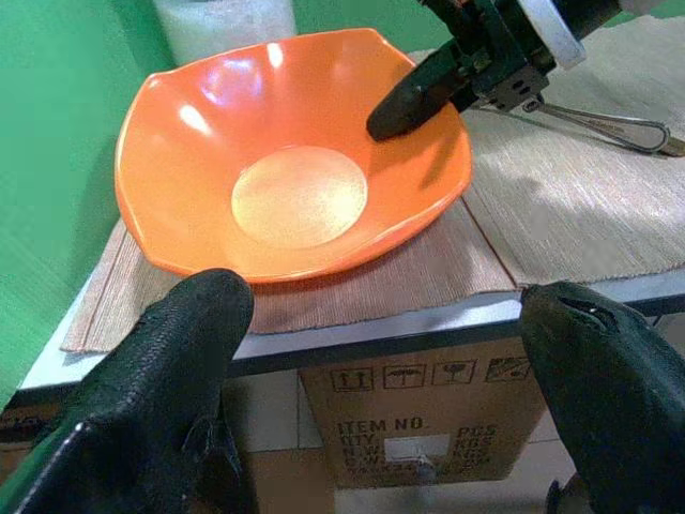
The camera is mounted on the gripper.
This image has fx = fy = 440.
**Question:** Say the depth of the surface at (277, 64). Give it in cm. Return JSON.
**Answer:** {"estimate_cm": 31.4}

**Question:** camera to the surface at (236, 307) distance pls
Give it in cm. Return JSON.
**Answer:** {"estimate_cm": 9.3}

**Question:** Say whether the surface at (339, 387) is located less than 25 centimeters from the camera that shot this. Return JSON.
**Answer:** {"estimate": false}

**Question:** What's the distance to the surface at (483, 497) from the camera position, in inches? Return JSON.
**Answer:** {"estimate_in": 30.1}

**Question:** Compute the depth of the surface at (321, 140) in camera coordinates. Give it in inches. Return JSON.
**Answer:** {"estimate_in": 12.8}

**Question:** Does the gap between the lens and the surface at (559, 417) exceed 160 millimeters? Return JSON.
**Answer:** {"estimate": false}

